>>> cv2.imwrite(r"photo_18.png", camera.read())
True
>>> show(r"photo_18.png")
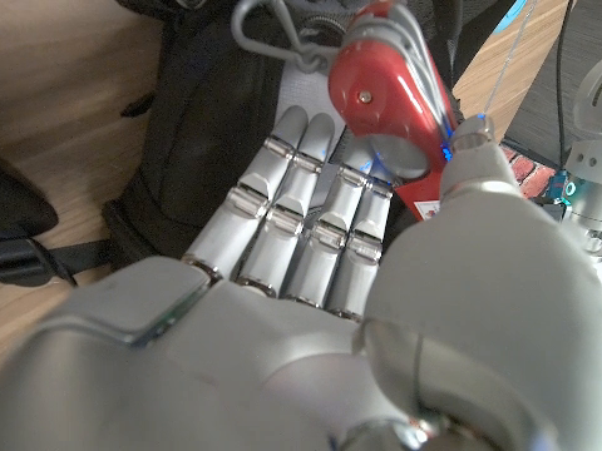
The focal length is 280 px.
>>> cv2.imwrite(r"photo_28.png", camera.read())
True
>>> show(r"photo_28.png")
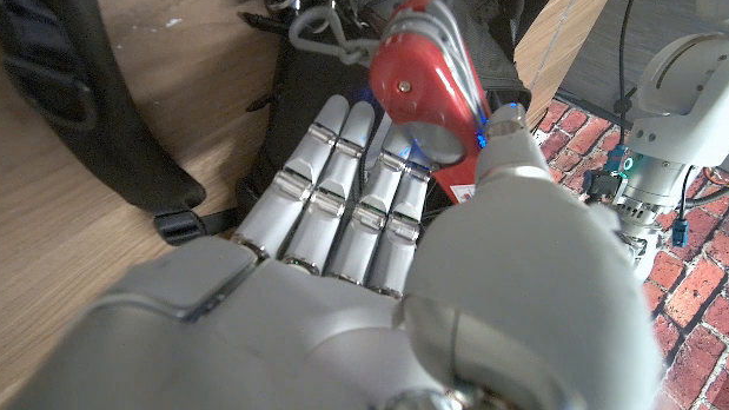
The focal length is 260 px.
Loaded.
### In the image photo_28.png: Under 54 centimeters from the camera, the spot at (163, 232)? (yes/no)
Yes.

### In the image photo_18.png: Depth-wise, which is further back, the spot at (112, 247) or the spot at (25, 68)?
The spot at (112, 247).

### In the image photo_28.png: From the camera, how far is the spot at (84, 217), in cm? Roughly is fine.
Around 20 centimeters.

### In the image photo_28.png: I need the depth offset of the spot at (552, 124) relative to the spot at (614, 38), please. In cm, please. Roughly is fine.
Around -57 centimeters.

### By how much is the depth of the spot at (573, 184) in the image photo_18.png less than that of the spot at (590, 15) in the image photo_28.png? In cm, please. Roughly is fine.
36 centimeters.

